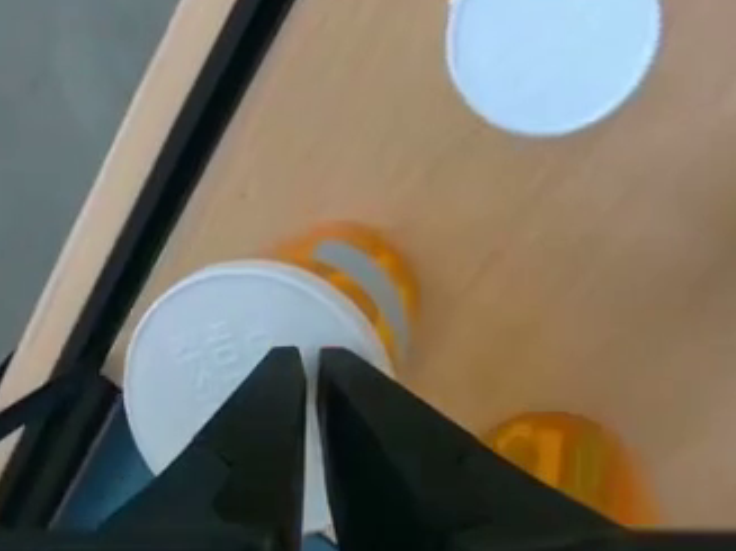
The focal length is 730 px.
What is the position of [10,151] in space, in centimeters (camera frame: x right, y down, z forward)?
(-61.2, -21.2, 116.1)

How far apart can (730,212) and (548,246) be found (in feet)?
0.115

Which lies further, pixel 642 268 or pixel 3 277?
pixel 3 277

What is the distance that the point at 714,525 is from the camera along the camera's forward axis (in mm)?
174

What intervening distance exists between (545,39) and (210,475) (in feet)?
0.229

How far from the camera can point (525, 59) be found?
10.0 centimetres

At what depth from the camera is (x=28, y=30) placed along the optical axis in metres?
1.106

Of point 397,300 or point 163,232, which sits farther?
point 163,232

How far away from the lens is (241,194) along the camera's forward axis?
0.175 metres

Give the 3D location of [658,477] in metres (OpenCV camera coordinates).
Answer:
(0.063, 0.045, 0.175)

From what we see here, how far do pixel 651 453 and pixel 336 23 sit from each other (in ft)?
0.387

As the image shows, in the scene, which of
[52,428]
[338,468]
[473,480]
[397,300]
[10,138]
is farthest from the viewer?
[10,138]

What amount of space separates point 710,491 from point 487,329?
5.8 centimetres

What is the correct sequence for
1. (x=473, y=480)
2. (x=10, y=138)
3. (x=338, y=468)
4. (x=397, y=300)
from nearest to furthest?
(x=473, y=480) < (x=338, y=468) < (x=397, y=300) < (x=10, y=138)

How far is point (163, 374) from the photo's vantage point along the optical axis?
0.388 feet

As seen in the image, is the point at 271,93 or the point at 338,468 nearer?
the point at 338,468

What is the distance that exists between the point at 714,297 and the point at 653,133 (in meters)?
0.037

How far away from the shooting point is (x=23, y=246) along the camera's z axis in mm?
1200

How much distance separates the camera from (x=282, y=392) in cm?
8.8

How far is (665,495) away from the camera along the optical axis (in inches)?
6.91

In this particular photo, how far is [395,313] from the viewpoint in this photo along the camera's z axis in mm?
151

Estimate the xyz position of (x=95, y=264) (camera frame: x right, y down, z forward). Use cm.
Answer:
(-8.7, -0.4, 22.2)

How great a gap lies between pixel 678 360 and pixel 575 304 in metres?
0.024
